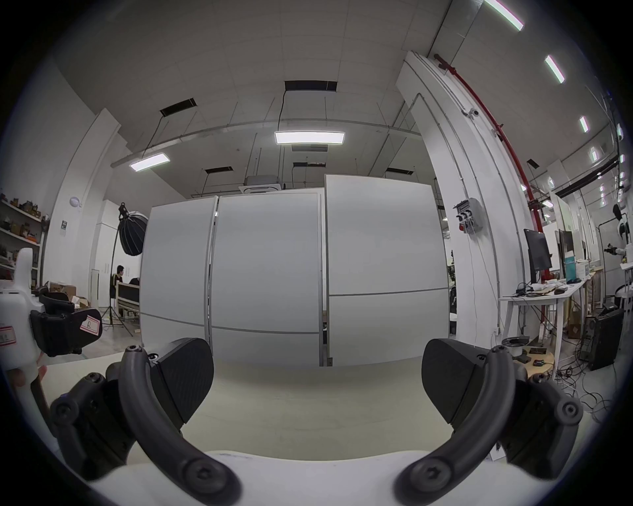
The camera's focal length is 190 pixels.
What's the length of the vector from the surface at 338,175 to the surface at 414,351, in centimeters? No need to be exact. Format: JSON
=> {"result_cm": 179}
how far the surface at 213,400 from the surface at 236,112
Measure in centimeters. No need to be exact. Format: JSON
=> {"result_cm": 588}
Of the surface at 404,328 and the surface at 290,126, which is a longer way from the camera? Format: JSON
=> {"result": "surface at 290,126"}
For this photo, is the surface at 338,175 or the surface at 414,351 closer to the camera? Format: JSON
=> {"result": "surface at 414,351"}
I need to know which of the surface at 420,126 and the surface at 236,112 is farther from the camera. Format: JSON
=> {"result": "surface at 236,112"}
the depth at the surface at 213,400, in centimeters? No need to be exact. Format: JSON
=> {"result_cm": 52}
